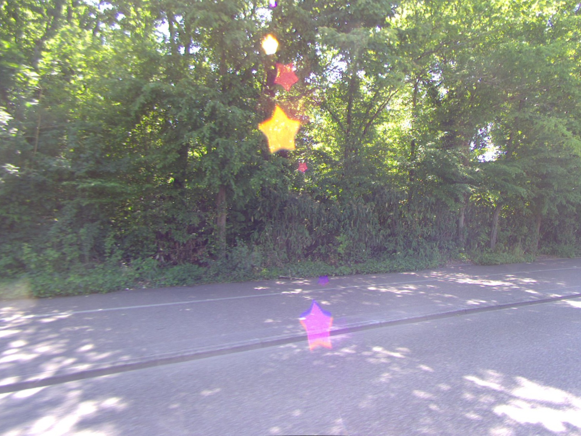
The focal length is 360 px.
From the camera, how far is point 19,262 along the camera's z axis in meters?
8.07

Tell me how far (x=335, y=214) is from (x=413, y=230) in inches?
131

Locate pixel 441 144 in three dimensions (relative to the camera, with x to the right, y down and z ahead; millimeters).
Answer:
(6102, -2848, 14134)

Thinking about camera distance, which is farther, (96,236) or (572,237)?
(572,237)

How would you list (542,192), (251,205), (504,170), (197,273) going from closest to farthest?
(197,273) → (251,205) → (504,170) → (542,192)

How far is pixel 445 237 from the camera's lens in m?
14.0

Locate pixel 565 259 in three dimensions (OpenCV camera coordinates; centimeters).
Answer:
(1116, 160, 1379)

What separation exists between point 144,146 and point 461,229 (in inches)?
481

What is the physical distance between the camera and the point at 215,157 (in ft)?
26.5

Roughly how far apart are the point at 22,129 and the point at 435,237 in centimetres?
1326

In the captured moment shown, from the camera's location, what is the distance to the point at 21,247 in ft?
27.4

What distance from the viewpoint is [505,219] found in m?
15.8

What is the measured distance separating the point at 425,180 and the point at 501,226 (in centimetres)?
550

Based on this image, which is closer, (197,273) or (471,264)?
(197,273)

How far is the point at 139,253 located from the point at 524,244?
51.0ft

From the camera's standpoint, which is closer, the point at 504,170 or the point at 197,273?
the point at 197,273

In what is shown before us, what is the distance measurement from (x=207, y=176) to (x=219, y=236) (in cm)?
230

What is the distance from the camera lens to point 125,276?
26.3 ft

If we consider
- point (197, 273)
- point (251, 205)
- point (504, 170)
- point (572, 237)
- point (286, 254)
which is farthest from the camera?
point (572, 237)

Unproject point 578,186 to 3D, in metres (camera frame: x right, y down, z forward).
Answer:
(12.34, -1.30, 14.58)

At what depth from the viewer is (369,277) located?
9.04 m

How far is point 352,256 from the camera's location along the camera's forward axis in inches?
450

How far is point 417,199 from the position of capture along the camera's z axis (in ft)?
43.3
